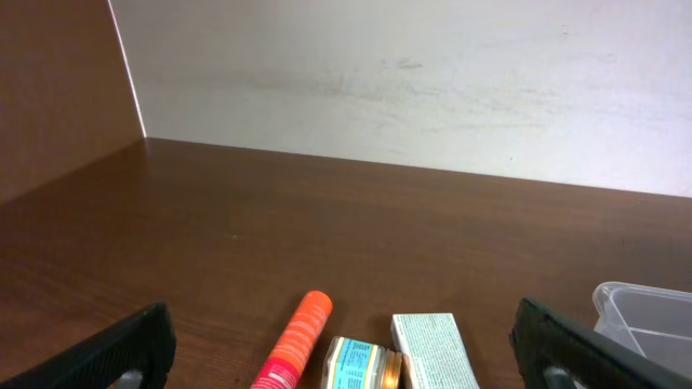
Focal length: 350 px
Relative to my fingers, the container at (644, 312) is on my right.
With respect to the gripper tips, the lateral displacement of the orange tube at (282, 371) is 4.4 cm to the left.
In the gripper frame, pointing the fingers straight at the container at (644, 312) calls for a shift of 23.8 cm to the right and 13.4 cm down.
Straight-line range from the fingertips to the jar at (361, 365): 16.6 cm.
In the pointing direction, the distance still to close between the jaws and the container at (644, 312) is 13.8 cm.
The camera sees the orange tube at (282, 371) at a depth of 24.0 cm.
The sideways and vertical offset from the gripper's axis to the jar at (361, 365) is 1.0 cm to the right and 13.7 cm down.
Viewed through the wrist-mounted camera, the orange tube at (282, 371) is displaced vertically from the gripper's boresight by 14.2 cm down.
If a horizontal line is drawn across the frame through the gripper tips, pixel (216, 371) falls below it.
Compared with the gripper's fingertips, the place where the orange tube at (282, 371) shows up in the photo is lower.
